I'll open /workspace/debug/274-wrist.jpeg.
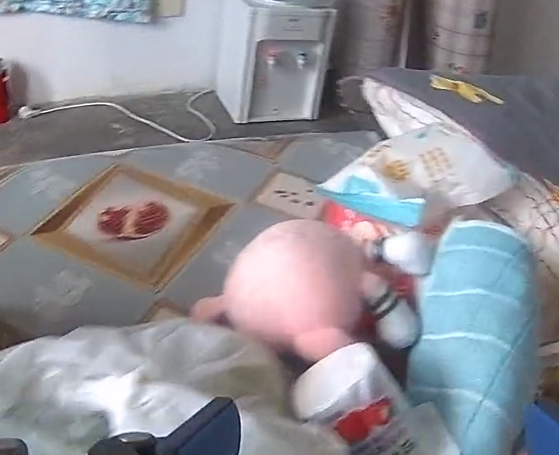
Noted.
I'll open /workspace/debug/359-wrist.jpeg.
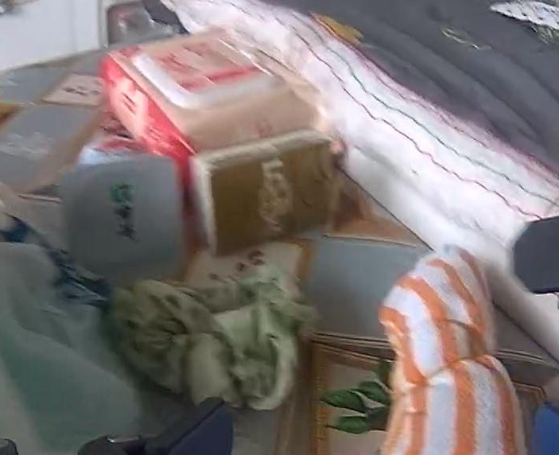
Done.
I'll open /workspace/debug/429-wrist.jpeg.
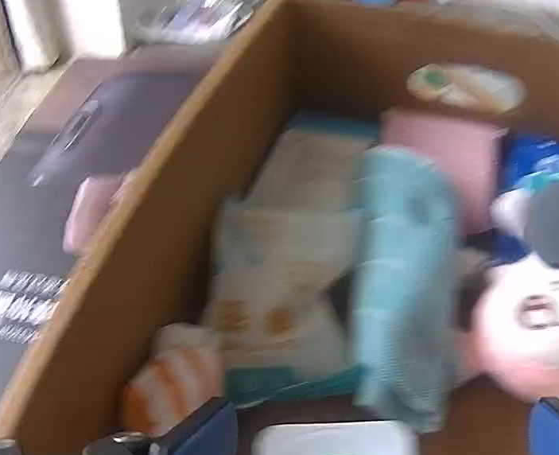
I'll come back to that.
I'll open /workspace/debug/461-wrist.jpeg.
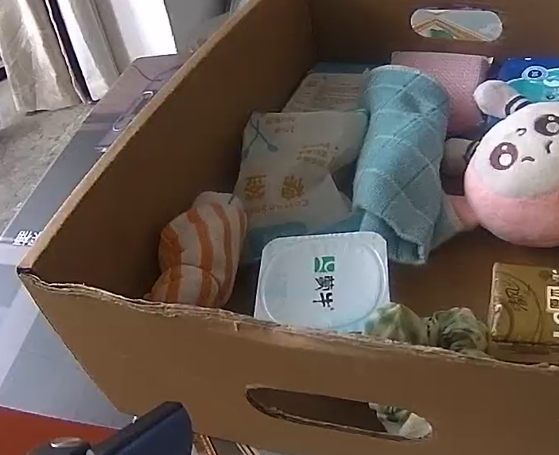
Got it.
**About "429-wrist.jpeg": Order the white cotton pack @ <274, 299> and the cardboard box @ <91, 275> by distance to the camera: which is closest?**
The cardboard box

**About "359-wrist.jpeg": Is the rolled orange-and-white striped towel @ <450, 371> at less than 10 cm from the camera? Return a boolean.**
False

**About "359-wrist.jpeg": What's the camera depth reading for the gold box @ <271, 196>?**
32.0 cm

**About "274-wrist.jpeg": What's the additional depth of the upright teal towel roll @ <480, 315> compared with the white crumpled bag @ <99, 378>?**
7.9 cm

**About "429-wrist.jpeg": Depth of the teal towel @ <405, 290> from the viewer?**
29.3 cm

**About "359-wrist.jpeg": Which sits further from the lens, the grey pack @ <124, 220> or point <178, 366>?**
The grey pack @ <124, 220>

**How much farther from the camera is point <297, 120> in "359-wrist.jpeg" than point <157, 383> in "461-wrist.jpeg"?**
9.7 cm

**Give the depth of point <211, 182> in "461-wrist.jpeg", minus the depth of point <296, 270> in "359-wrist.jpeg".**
7.6 cm

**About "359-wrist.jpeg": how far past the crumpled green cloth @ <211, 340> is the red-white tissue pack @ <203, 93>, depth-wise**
14.5 cm

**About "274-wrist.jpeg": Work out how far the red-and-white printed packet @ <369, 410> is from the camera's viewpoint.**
25.2 cm

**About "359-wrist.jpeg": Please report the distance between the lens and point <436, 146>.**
31.9 cm

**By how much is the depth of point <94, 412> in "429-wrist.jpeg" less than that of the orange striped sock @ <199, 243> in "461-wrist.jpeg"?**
8.2 cm

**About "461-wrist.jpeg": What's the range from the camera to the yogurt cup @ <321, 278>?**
28.1 cm

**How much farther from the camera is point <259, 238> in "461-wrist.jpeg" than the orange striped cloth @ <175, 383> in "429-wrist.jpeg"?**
10.3 cm

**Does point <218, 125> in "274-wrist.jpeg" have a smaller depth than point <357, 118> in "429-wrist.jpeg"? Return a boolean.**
False

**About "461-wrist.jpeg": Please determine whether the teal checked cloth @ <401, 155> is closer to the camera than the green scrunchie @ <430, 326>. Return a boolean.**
False

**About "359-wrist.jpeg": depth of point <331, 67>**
38.5 cm

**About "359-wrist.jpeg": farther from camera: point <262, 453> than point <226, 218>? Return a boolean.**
False

